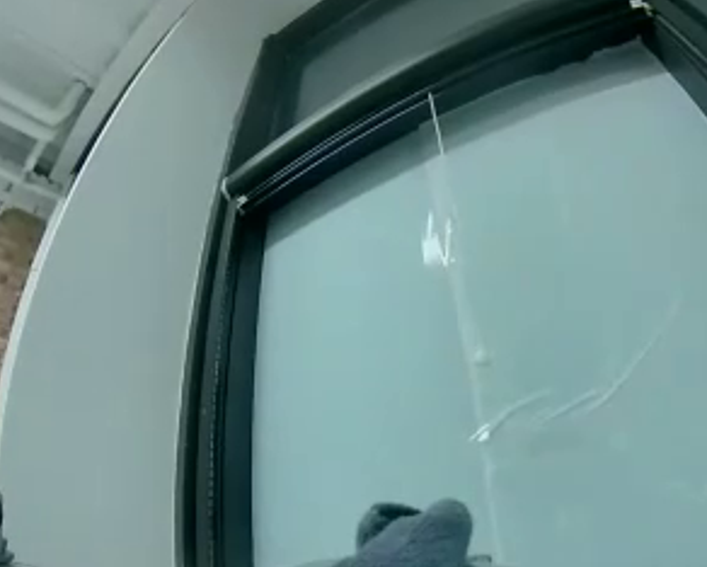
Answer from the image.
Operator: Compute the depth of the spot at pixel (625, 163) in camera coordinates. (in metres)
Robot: 0.395
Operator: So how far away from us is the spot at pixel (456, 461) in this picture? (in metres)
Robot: 0.358
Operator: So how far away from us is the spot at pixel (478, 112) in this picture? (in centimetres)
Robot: 59.1
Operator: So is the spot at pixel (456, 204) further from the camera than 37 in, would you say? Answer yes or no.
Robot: No.
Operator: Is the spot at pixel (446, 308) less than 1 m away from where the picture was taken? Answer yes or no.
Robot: Yes.
